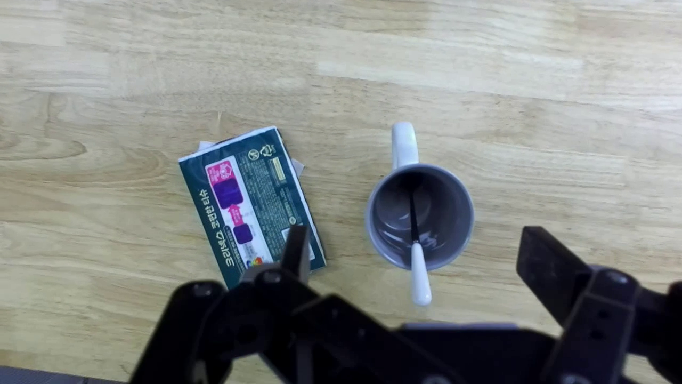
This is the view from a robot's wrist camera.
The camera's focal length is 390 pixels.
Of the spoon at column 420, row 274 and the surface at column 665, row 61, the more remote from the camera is the surface at column 665, row 61.
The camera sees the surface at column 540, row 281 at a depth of 0.143 m.
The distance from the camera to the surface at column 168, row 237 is 0.443 m.
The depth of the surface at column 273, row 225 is 0.407 m.
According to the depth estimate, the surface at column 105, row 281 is 0.451 m from the camera.
